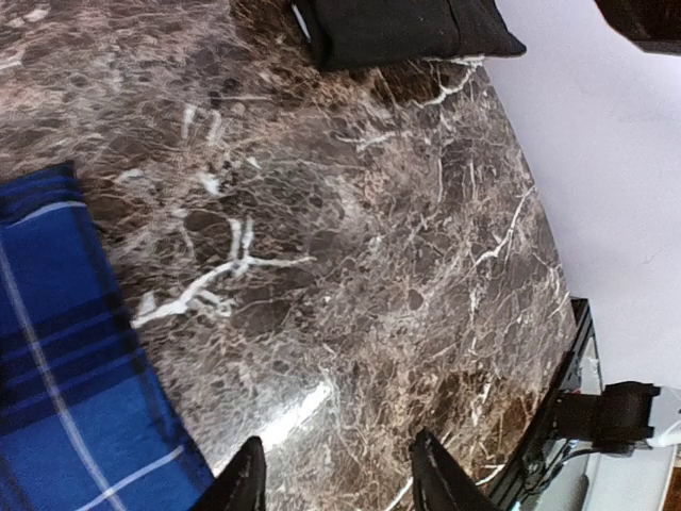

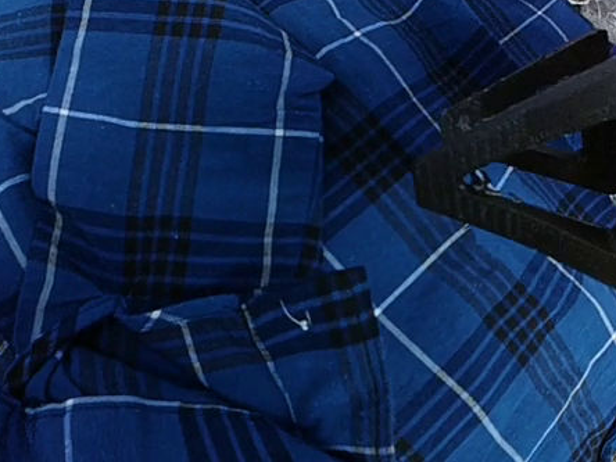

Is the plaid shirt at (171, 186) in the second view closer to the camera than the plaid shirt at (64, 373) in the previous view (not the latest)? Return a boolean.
False
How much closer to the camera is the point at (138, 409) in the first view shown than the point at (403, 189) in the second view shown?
4.7 inches
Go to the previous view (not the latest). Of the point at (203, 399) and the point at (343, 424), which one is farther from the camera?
The point at (343, 424)
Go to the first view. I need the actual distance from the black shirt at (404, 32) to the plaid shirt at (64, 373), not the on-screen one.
11.2 inches
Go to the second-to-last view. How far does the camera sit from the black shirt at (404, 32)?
8.8 inches
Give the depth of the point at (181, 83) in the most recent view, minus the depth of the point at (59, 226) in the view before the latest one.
3.5 inches
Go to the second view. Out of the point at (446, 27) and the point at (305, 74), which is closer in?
The point at (305, 74)
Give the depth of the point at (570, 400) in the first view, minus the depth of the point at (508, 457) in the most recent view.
6.0 inches
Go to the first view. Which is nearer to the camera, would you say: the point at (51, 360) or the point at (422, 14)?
The point at (51, 360)
